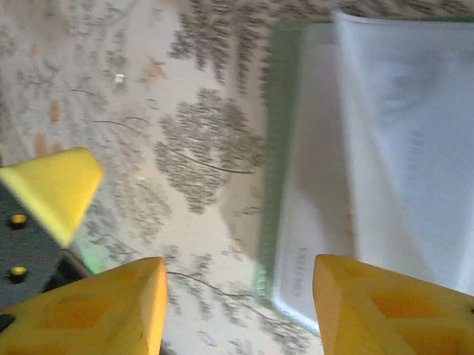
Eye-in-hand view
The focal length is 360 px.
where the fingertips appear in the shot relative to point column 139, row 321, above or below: above
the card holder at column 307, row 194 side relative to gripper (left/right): right
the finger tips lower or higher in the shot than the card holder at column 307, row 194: lower
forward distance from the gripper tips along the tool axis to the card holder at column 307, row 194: 0.04 m
